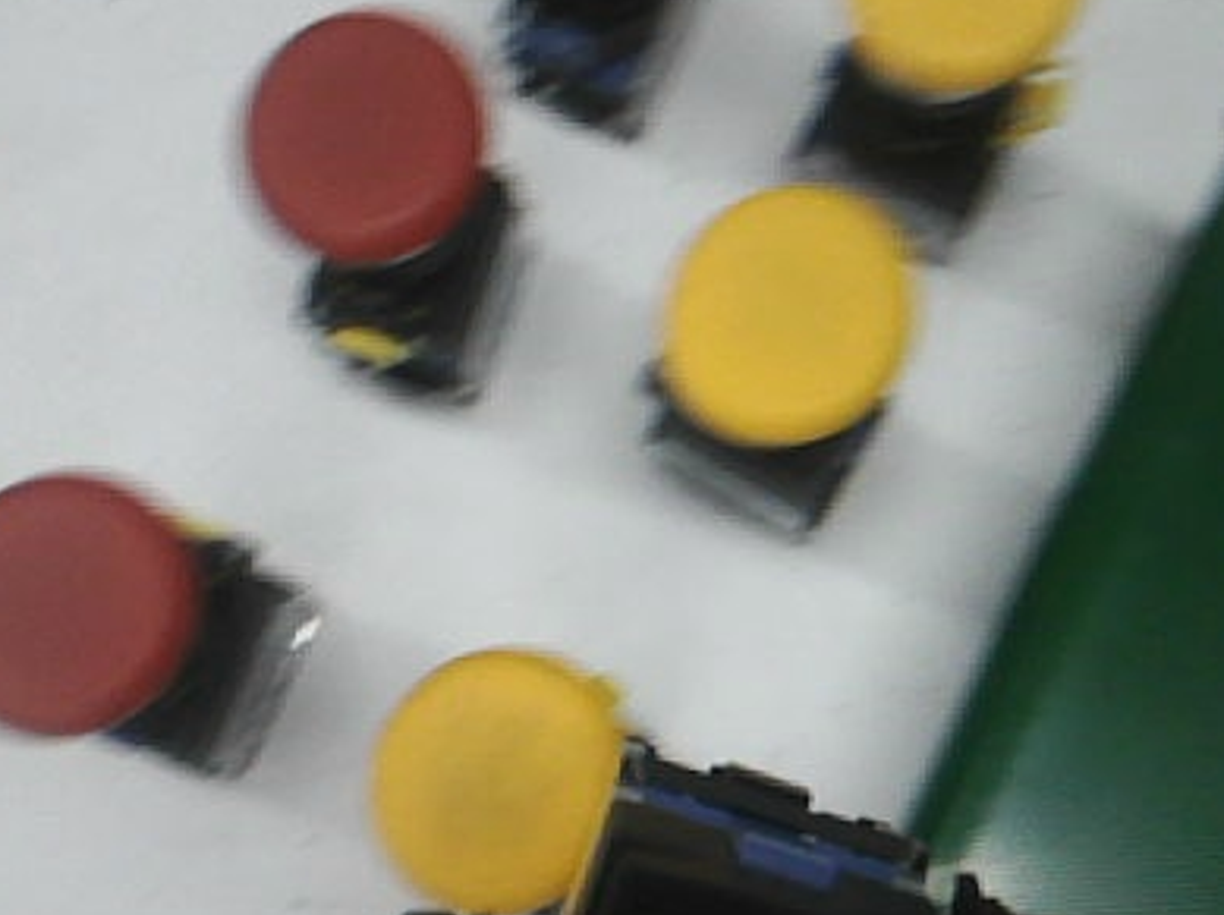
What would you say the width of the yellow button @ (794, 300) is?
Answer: 3.6 centimetres
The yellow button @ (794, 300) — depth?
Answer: 23.1 centimetres
